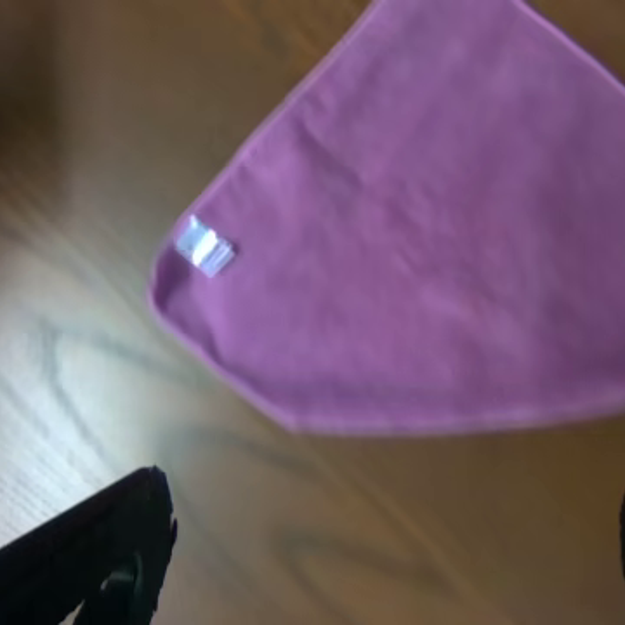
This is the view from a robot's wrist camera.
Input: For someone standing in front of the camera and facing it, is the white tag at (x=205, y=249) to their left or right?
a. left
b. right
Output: b. right
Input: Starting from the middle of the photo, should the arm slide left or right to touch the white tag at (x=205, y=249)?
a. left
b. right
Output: a. left
